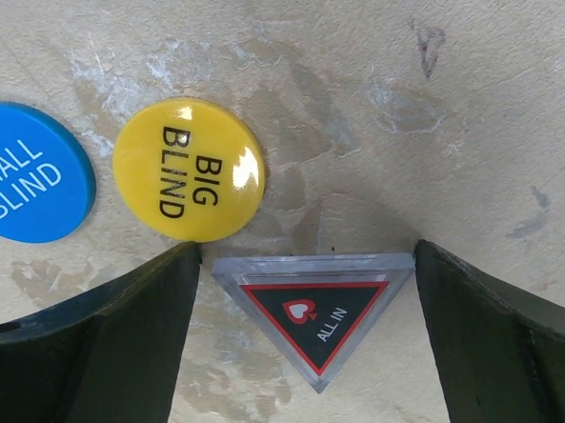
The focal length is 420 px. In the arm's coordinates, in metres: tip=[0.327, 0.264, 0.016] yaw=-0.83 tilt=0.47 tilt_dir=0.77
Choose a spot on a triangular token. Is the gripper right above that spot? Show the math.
Triangular token: at (314, 298)
Where the gripper would land: (304, 273)
Gap right in the image ≈ 0.003 m
Gap up in the image ≈ -0.010 m
Image right, in the arm's axes = (cos(yaw), sin(yaw)) = (cos(-0.83), sin(-0.83)) = (0.675, -0.738)
Image up, in the arm's axes = (-sin(yaw), cos(yaw)) = (0.738, 0.675)
Move = gap right * image right + gap up * image up = 0.003 * (0.675, -0.738) + (-0.010) * (0.738, 0.675) = (-0.005, -0.009) m
Target = tip + move = (0.327, 0.264) + (-0.005, -0.009) = (0.322, 0.255) m
Distance to move = sqrt((-0.005)^2 + (-0.009)^2) = 0.010 m
Lined up (within 0.02 m)? 0.010 < 0.02, so yes
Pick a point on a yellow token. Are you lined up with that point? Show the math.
Yellow token: at (188, 155)
Where the gripper would land: (304, 273)
Gap right in the image ≈ -0.037 m
Gap up in the image ≈ 0.043 m
Image right, in the arm's axes = (cos(yaw), sin(yaw)) = (cos(-0.83), sin(-0.83)) = (0.675, -0.738)
Image up, in the arm's axes = (-sin(yaw), cos(yaw)) = (0.738, 0.675)
Move = gap right * image right + gap up * image up = -0.037 * (0.675, -0.738) + 0.043 * (0.738, 0.675) = (0.007, 0.056) m
Target = tip + move = (0.327, 0.264) + (0.007, 0.056) = (0.334, 0.320) m
Distance to move = sqrt(0.007^2 + 0.056^2) = 0.056 m
Lined up (within 0.02 m)? 0.056 >= 0.02, so no
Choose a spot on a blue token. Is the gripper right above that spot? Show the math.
Blue token: at (14, 166)
Where the gripper would land: (304, 273)
Gap right in the image ≈ -0.095 m
Gap up in the image ≈ 0.040 m
Image right, in the arm's axes = (cos(yaw), sin(yaw)) = (cos(-0.83), sin(-0.83)) = (0.675, -0.738)
Image up, in the arm's axes = (-sin(yaw), cos(yaw)) = (0.738, 0.675)
Move = gap right * image right + gap up * image up = -0.095 * (0.675, -0.738) + 0.040 * (0.738, 0.675) = (-0.035, 0.097) m
Target = tip + move = (0.327, 0.264) + (-0.035, 0.097) = (0.292, 0.361) m
Distance to move = sqrt((-0.035)^2 + 0.097^2) = 0.103 m
Lined up (within 0.02 m)? 0.103 >= 0.02, so no
